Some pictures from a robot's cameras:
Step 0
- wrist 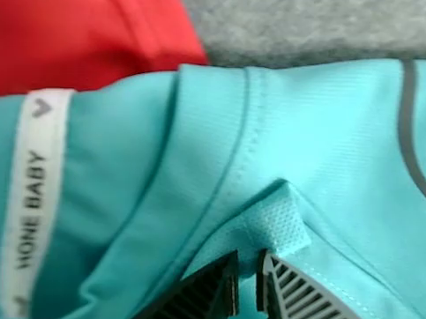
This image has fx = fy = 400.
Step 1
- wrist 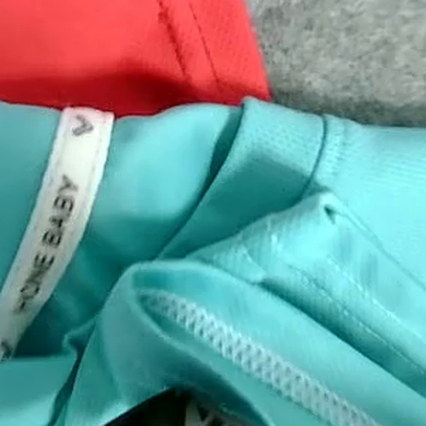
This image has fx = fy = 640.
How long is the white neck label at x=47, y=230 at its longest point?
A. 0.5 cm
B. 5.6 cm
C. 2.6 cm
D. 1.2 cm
B
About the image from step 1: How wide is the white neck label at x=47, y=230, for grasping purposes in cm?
1.1 cm
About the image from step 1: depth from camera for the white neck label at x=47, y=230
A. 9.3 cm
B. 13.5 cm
B
